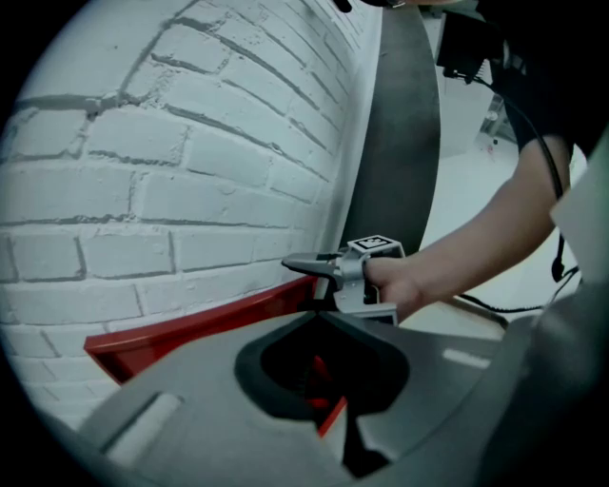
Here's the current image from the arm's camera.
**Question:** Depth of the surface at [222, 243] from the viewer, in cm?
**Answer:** approximately 18 cm

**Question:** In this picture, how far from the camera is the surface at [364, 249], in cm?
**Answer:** approximately 19 cm

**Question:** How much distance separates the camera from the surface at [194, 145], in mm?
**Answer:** approximately 122 mm

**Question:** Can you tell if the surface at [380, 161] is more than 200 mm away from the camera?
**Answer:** yep

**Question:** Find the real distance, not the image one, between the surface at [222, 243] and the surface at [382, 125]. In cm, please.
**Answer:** approximately 50 cm

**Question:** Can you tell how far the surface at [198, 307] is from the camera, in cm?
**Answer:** approximately 17 cm

